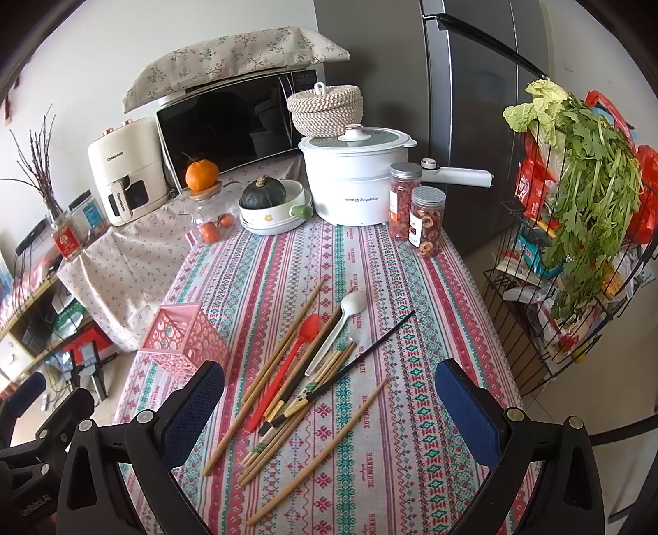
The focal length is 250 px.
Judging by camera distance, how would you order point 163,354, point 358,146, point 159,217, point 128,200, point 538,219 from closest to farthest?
1. point 163,354
2. point 538,219
3. point 358,146
4. point 128,200
5. point 159,217

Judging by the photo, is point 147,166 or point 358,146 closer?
point 358,146

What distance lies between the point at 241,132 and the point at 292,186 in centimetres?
22.8

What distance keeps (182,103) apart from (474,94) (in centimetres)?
72.3

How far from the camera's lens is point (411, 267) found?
42.3 cm

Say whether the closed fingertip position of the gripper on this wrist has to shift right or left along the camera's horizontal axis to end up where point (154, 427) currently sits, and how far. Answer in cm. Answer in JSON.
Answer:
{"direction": "left", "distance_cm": 5.8}

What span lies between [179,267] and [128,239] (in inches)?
7.87

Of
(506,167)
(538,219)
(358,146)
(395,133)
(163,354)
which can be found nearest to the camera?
(163,354)

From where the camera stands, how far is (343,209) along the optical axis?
1.585 feet

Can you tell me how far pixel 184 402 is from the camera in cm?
7.2

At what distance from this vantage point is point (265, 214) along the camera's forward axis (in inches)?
19.01

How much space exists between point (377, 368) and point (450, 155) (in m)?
0.54

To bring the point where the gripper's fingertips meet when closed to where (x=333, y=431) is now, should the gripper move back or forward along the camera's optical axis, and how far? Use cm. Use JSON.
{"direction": "forward", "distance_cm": 12.0}

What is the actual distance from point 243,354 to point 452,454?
29.6 cm

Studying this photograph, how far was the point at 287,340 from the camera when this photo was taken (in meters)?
0.34

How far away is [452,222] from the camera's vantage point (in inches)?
26.71

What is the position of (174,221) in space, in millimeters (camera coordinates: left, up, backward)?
(458, 198, -621)

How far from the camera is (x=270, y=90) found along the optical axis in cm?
49.9

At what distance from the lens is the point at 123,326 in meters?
0.60

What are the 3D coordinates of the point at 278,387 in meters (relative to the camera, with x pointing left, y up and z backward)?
(0.065, -0.121, -0.293)

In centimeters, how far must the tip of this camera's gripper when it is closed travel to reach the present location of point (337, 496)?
18.2

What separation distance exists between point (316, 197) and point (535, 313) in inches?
20.01

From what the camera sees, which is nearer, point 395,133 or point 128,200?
point 395,133

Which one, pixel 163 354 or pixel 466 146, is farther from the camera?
pixel 466 146

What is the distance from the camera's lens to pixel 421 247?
0.42m

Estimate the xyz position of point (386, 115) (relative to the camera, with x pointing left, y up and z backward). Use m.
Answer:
(-0.167, 0.520, -0.615)

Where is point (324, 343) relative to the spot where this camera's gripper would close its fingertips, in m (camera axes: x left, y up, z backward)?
(0.009, -0.035, -0.204)
